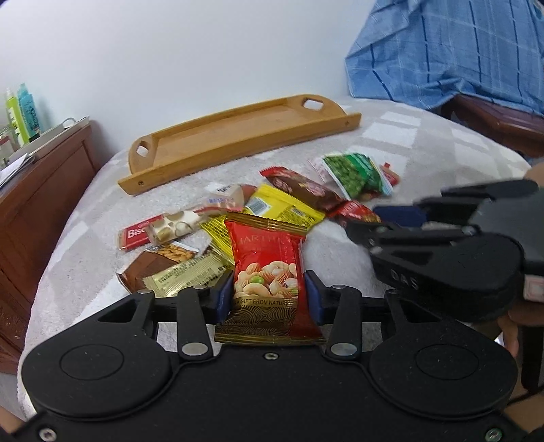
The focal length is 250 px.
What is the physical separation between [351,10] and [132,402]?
94.3 cm

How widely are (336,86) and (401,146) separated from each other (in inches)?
20.92

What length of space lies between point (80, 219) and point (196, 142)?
0.810ft

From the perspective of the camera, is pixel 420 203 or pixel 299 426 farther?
pixel 420 203

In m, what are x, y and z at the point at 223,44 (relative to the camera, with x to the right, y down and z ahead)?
(-0.132, -0.476, 0.584)

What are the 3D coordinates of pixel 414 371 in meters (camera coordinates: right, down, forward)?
(0.035, 0.038, 0.046)

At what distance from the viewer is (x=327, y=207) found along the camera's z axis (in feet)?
0.732

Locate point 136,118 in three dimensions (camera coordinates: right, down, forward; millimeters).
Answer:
(-391, -280, 624)

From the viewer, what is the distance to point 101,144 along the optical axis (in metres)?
0.627

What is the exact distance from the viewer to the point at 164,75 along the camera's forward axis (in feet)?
1.921

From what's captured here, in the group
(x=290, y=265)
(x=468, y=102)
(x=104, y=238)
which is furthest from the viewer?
(x=468, y=102)

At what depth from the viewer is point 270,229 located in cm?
16.4

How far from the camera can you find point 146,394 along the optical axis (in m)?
0.040

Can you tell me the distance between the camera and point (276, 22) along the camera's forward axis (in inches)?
22.89

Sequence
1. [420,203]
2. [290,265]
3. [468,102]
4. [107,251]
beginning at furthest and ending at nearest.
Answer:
[468,102]
[107,251]
[420,203]
[290,265]

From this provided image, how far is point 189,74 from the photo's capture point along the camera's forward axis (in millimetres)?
609

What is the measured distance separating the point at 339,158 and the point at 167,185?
0.224 metres

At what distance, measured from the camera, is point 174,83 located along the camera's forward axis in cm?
60.9

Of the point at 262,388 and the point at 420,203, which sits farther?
the point at 420,203

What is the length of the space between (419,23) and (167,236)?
94.2cm

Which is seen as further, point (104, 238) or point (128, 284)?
point (104, 238)

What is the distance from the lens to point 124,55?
51.1cm

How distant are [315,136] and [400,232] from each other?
0.262 meters
